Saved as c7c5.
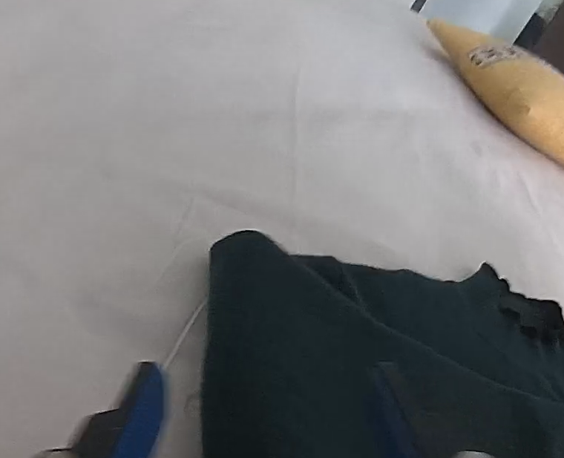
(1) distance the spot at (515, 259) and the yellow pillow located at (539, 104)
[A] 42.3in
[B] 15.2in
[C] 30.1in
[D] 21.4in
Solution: [B]
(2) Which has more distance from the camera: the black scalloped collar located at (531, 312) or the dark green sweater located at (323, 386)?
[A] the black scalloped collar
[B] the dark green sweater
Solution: [A]
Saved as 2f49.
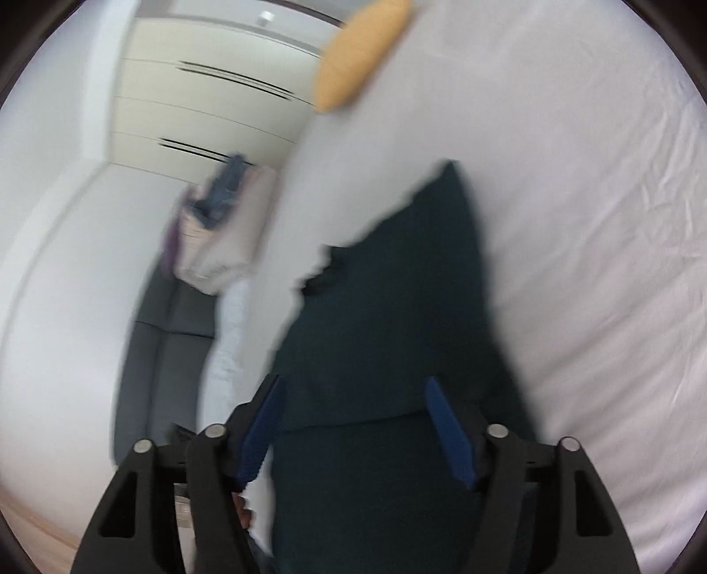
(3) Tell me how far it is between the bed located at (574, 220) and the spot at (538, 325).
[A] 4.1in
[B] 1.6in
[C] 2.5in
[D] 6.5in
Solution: [C]
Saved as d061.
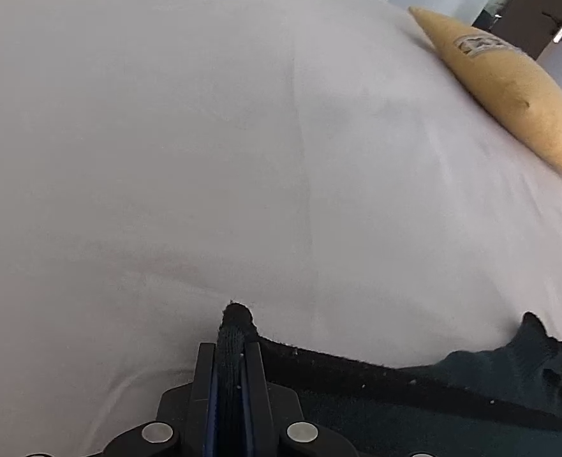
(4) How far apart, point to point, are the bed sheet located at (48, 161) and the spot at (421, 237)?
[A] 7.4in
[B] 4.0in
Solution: [A]
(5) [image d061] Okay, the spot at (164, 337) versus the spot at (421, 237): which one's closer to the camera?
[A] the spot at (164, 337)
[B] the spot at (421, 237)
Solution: [A]
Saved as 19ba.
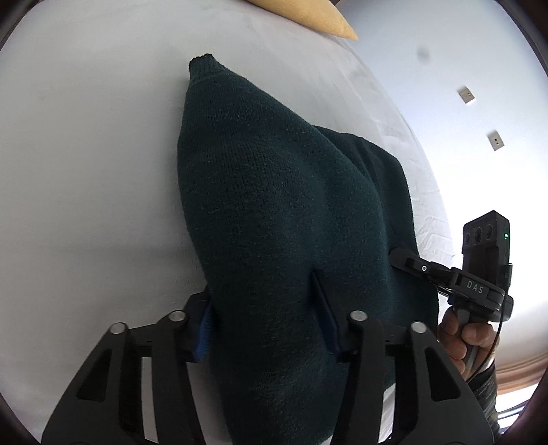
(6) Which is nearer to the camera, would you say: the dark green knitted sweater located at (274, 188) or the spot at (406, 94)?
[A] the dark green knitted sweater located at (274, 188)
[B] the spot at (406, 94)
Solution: [A]
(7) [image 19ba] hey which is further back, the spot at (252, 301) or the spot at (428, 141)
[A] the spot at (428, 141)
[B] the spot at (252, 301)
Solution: [A]
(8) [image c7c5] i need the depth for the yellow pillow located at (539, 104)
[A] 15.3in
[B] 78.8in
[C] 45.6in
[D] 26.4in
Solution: [D]
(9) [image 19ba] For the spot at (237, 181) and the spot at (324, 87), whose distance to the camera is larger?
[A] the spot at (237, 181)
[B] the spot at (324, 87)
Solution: [B]
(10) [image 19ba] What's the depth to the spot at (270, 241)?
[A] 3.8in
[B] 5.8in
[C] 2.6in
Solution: [A]
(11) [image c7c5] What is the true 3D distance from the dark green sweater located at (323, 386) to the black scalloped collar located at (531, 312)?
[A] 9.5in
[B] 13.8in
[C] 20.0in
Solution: [A]
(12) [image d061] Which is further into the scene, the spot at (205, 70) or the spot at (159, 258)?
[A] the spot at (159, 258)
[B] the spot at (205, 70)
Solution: [B]
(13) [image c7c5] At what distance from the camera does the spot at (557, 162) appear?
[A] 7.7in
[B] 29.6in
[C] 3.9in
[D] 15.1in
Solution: [B]
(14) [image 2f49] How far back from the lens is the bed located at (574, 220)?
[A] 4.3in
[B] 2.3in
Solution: [A]
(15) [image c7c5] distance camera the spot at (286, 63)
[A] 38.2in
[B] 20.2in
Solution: [B]
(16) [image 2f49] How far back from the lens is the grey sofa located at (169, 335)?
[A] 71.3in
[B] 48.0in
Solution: [B]
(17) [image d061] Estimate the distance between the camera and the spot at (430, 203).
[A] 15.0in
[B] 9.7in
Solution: [B]
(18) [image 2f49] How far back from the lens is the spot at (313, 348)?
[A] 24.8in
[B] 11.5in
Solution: [B]
